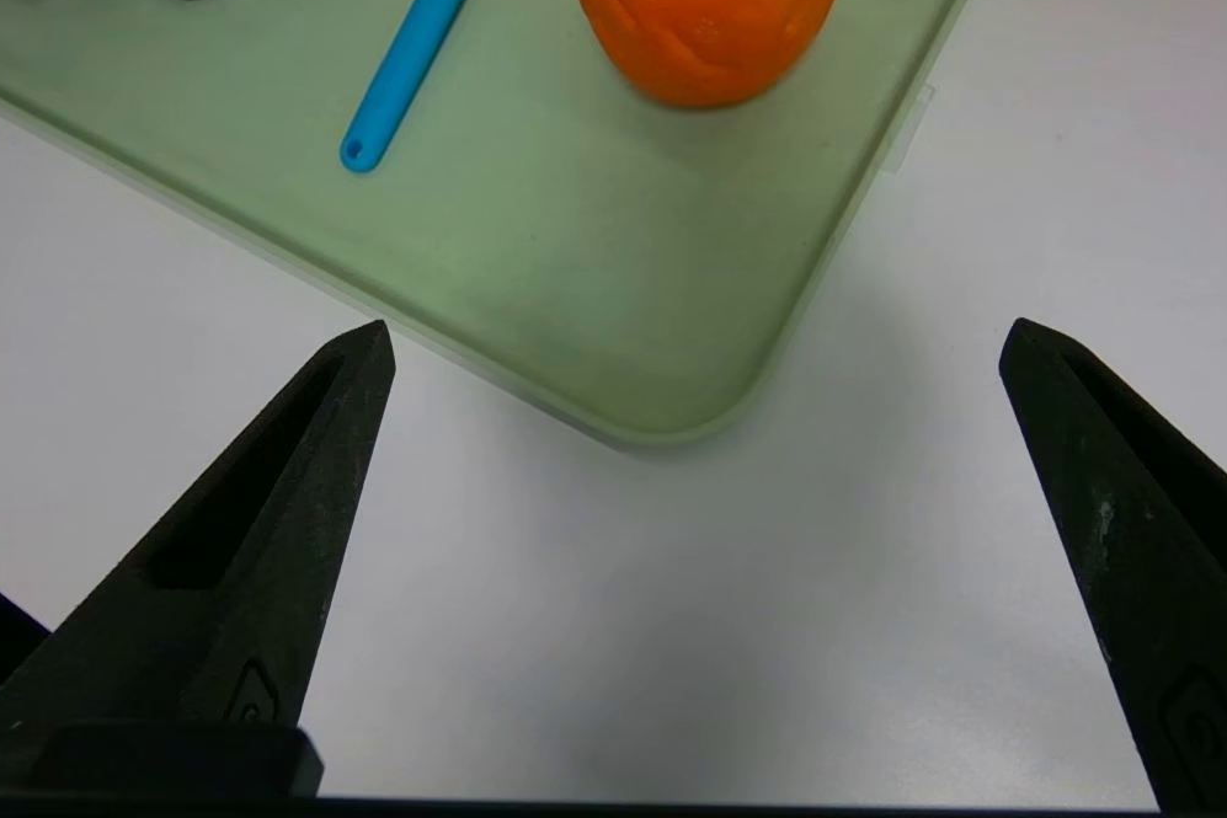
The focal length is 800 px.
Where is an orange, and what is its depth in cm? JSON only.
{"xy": [703, 1], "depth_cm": 19.3}
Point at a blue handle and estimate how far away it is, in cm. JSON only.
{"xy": [419, 38], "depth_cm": 26.6}
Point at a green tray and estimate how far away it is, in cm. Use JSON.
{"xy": [583, 229], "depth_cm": 25.1}
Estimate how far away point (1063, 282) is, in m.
0.22
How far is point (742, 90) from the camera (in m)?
0.23
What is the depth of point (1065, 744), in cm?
20.1
